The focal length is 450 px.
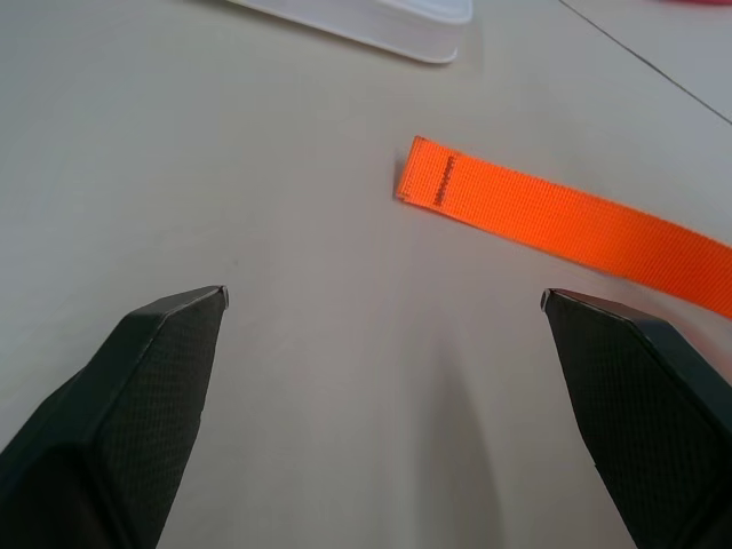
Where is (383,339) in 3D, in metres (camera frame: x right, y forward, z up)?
(0.007, 0.129, -0.018)

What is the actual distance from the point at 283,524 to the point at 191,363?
0.04 m

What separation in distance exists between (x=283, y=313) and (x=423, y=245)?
0.06m

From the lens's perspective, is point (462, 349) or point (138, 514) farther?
point (462, 349)

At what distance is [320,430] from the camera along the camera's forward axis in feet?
0.36

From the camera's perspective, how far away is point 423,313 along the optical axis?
13.9cm

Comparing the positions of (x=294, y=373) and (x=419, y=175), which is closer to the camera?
(x=294, y=373)

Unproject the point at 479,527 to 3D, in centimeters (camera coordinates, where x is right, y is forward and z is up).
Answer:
(2.8, 10.6, -5.9)

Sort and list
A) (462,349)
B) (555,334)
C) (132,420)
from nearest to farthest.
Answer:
(132,420)
(555,334)
(462,349)

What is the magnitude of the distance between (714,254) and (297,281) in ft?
0.47

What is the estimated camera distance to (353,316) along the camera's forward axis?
131 mm

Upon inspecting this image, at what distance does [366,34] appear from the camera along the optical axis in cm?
20.5

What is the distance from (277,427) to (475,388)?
0.06 metres

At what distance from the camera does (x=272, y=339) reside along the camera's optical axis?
120 mm

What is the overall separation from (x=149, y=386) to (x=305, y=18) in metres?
0.19

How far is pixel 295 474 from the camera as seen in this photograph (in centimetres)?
10.2

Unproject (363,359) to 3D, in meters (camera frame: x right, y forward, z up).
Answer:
(0.001, 0.123, -0.023)

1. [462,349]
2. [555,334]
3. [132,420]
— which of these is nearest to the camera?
[132,420]

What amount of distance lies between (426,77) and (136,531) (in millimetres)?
208

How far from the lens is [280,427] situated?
0.351ft

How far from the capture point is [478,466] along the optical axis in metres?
0.11

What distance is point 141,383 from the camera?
6.2cm

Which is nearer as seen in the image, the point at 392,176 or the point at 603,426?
the point at 603,426
